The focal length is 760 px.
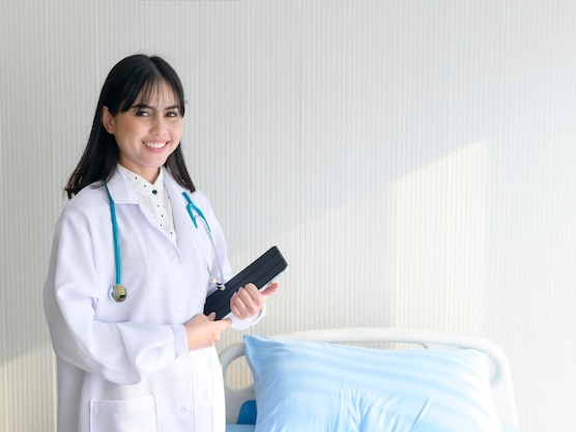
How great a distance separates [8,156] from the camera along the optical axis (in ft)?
7.07

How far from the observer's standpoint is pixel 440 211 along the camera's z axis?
7.35ft

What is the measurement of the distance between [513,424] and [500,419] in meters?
0.04

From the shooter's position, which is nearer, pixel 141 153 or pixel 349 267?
pixel 141 153

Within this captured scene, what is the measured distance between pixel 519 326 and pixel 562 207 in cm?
37

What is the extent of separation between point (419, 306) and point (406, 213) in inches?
10.9

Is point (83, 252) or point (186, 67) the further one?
point (186, 67)

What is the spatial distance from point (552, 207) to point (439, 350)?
56 cm

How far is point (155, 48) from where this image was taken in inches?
85.0

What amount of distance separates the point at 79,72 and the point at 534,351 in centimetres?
156

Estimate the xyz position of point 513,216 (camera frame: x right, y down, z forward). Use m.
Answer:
(0.66, 0.00, 2.25)

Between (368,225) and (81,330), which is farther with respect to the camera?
(368,225)

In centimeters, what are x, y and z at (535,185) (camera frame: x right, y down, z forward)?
(73, -9, 224)

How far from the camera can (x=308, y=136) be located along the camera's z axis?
7.26 ft

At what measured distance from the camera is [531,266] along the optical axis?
2255 millimetres

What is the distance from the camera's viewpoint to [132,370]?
4.49ft

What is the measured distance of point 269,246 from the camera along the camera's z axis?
2.23m

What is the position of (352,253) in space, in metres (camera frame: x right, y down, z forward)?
(0.19, 0.11, 2.24)

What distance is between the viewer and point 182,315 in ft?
4.89

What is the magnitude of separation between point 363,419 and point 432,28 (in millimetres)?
1122

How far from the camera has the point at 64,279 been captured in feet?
4.50
